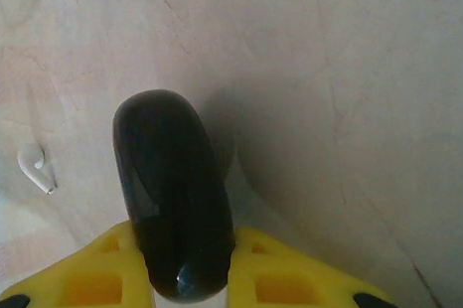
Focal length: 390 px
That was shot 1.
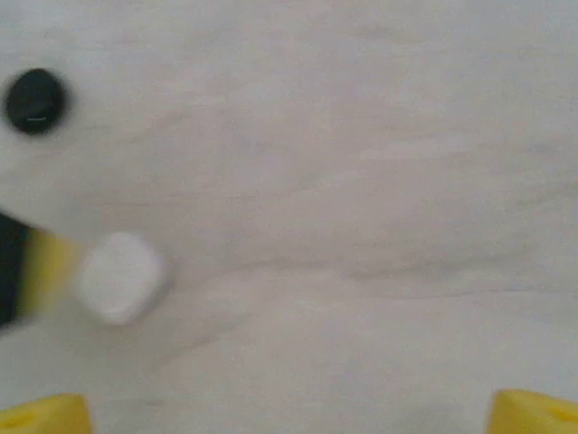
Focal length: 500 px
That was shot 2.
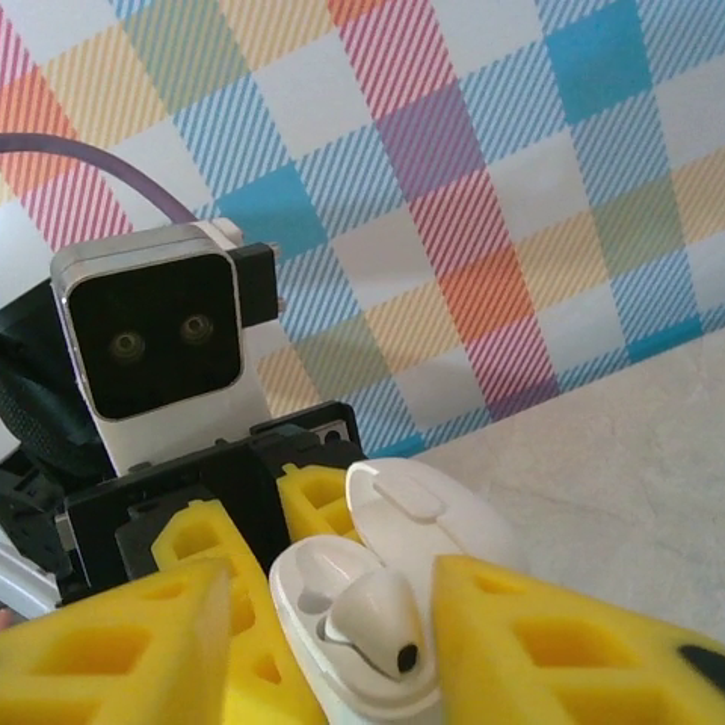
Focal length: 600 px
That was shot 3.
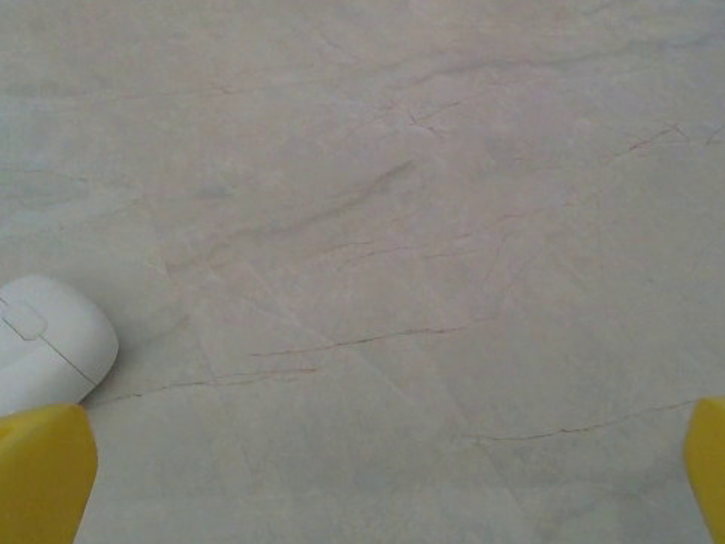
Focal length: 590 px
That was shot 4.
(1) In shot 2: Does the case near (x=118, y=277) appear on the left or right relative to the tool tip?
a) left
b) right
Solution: a) left
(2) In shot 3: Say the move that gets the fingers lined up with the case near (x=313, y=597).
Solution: 0.1 in to the left and 0.5 in down
